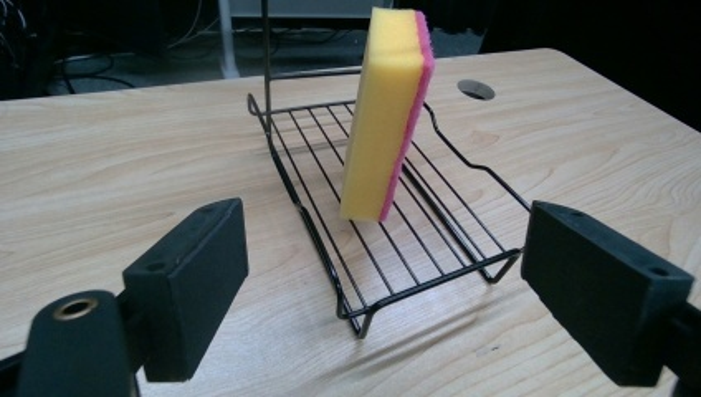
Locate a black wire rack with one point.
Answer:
(397,224)

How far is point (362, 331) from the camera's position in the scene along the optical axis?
205mm

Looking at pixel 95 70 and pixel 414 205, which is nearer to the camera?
pixel 414 205

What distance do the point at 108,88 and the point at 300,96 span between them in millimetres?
1368

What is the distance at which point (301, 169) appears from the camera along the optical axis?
0.310m

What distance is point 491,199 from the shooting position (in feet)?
1.047

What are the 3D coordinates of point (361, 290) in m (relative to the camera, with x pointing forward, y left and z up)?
(0.239, -0.007, -0.061)

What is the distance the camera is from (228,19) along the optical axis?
4.502 feet

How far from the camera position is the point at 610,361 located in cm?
7.0

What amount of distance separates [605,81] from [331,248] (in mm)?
530

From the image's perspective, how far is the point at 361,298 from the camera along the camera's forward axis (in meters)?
0.232

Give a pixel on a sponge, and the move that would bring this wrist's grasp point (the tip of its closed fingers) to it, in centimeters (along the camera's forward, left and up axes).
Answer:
(386,106), offset (5.9, -0.7, 5.2)

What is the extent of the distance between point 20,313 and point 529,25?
1194 millimetres

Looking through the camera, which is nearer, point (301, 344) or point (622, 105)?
point (301, 344)

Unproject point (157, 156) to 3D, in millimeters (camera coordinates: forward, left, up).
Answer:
(296, 160, 35)

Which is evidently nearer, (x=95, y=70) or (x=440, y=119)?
(x=440, y=119)

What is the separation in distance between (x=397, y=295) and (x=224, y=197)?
15.9 centimetres

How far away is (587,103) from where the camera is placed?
47.7 centimetres

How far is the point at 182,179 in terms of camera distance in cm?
28.2
